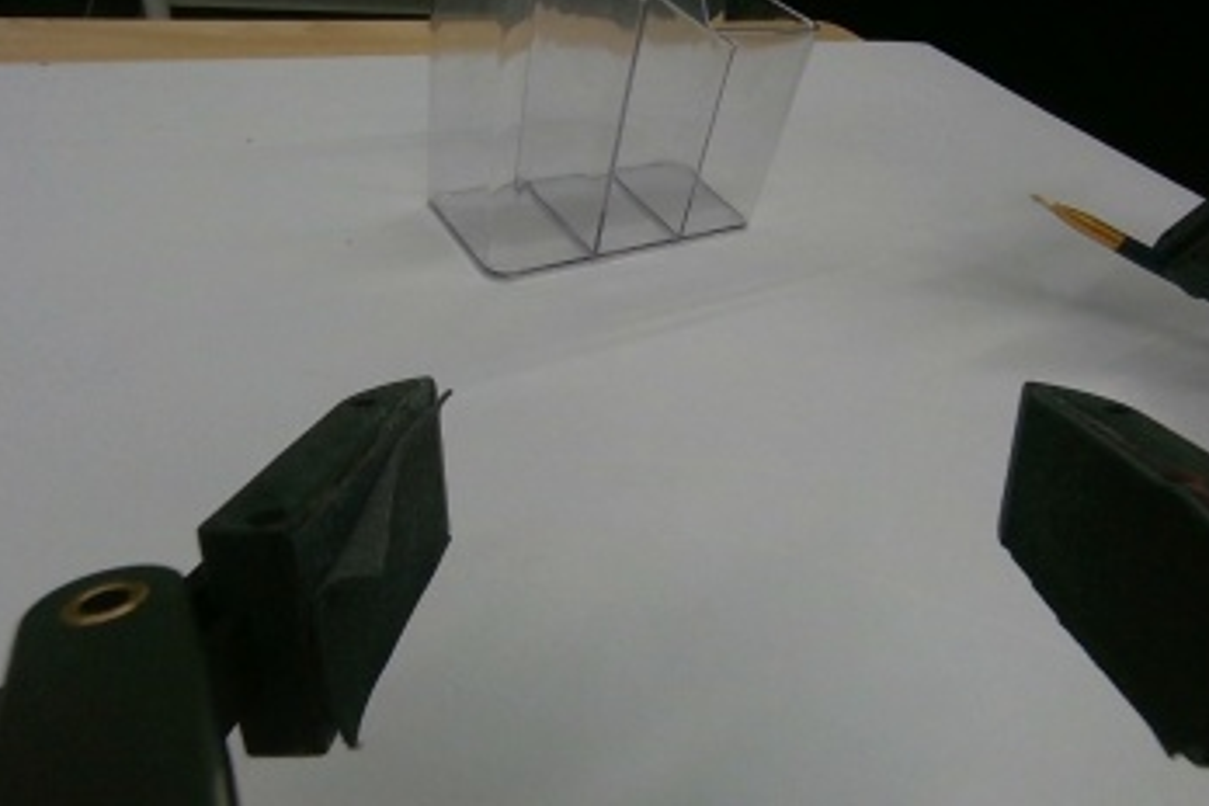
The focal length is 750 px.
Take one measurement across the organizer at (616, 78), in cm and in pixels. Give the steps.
True span ≈ 13.1 cm
Edge pixels: (432, 125), (779, 125)
Apparent span = 779 - 432 = 347 px
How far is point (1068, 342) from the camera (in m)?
0.323
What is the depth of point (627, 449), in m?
0.218
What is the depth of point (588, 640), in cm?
17.2
